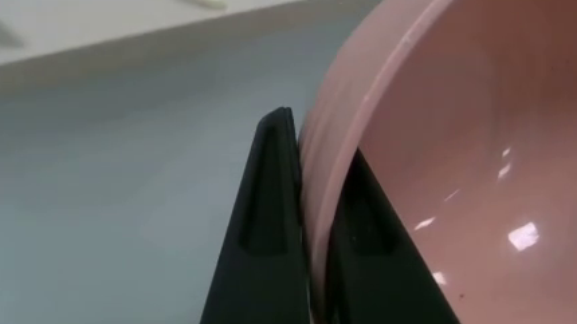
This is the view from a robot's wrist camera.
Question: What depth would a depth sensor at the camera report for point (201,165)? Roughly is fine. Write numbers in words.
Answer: Three hundred eighty-one millimetres

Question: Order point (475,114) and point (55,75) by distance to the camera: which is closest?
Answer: Point (475,114)

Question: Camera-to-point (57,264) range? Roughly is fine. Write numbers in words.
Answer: Three hundred eighty-six millimetres

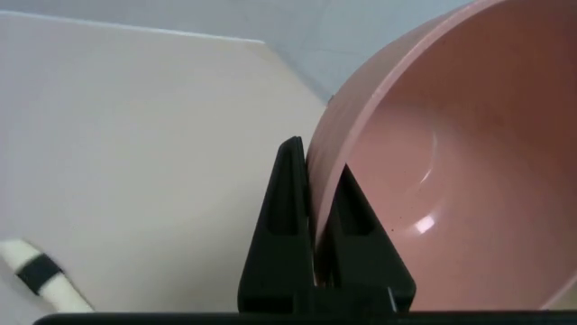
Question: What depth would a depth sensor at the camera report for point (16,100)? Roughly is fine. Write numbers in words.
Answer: Three hundred sixty-six millimetres

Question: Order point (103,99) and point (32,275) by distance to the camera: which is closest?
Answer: Point (32,275)

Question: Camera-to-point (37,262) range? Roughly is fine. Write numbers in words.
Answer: Two hundred fifty-four millimetres

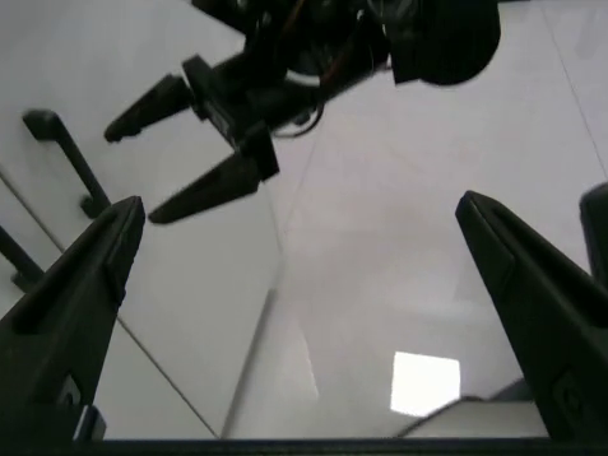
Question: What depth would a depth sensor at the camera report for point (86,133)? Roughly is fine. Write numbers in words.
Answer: Three hundred sixty-two millimetres

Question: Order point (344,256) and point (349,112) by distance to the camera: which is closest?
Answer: Point (344,256)

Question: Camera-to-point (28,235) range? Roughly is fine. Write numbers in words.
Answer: Three hundred ten millimetres

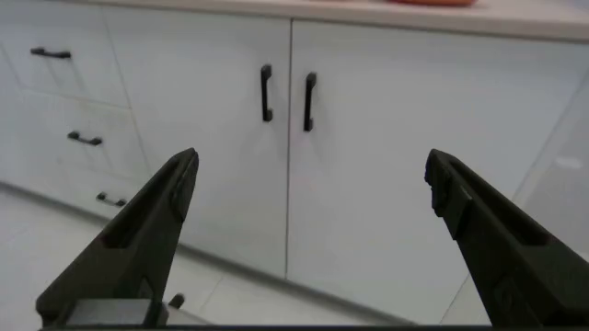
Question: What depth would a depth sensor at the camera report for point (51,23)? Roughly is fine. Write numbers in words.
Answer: Six hundred thirty-three millimetres

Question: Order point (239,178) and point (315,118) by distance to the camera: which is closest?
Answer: Point (315,118)

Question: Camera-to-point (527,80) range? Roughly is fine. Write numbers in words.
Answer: Three hundred eighty-four millimetres

